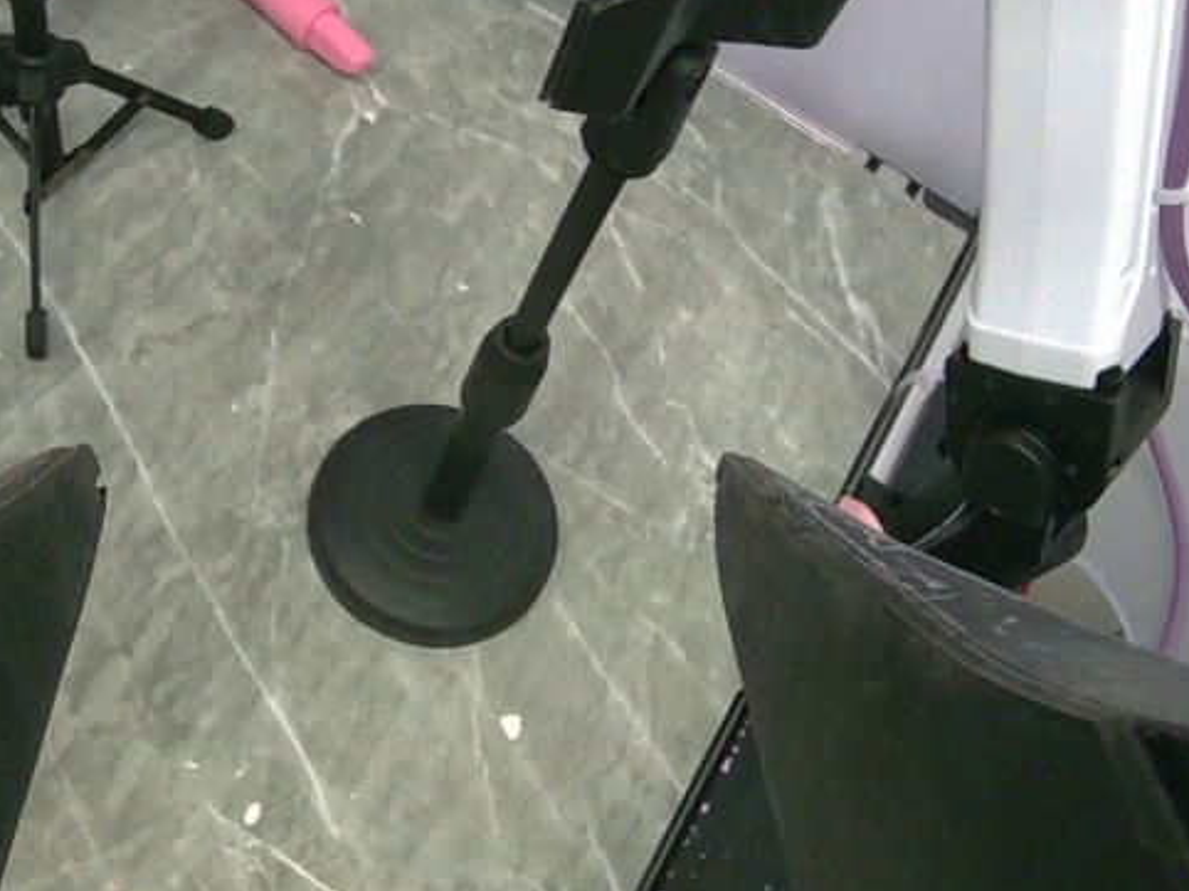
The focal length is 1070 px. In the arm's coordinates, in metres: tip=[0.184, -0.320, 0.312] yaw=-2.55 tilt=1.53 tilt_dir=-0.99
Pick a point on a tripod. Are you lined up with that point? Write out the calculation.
Tripod: pixel (30, 67)
Going straight down, the gripper lands at: (246, 881)
Offset right in the picture: about -0.132 m
Offset up in the picture: about 0.282 m
Picture right, in the arm's axes = (cos(yaw), sin(yaw)) = (cos(-2.55), sin(-2.55)) = (-0.830, -0.558)
Picture up, in the arm's axes = (-sin(yaw), cos(yaw)) = (0.558, -0.830)
Move = offset right * picture right + offset up * picture up = -0.132 * (-0.830, -0.558) + 0.282 * (0.558, -0.830) = (0.267, -0.160) m
New position = tip + move = (0.184, -0.320) + (0.267, -0.160) = (0.451, -0.480) m
Distance to move = sqrt(0.267^2 + (-0.160)^2) = 0.311 m
Lined up (within 0.02 m)? 0.311 >= 0.02, so no
